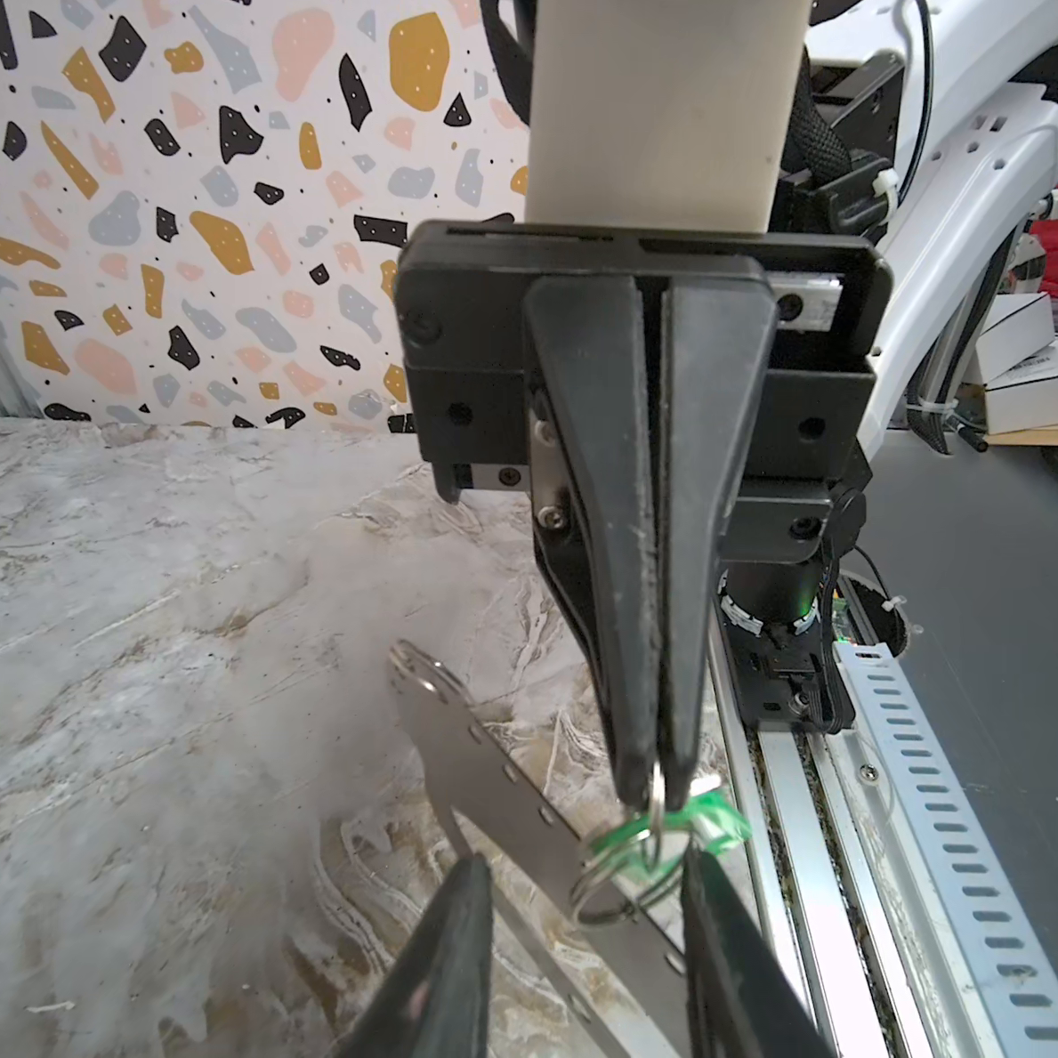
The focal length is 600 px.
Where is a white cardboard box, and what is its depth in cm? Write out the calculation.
Pixel: (1044, 392)
Edges: (1035, 351), (1046, 425)
Span in the image = √((1046 - 1035)² + (425 - 351)²) = 75 px
Physical span ≈ 7.6 cm
Depth = focal length × physical span / span in the image = 600 × 7.6 / 75 = 60.8 cm
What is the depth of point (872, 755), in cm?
35.8
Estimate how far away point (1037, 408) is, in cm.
64.3
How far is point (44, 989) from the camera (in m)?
0.254
